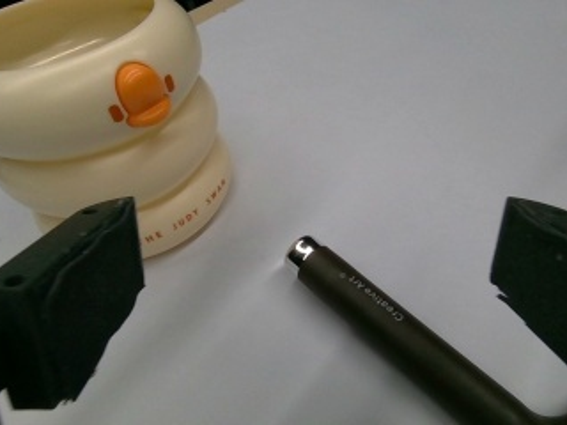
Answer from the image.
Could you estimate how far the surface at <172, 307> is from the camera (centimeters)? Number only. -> 17.4
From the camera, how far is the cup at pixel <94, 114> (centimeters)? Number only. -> 13.0
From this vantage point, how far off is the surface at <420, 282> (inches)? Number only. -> 6.7
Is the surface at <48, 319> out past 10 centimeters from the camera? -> No
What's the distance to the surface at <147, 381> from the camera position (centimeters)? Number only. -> 15.2
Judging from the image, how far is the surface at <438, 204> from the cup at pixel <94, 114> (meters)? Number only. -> 0.163
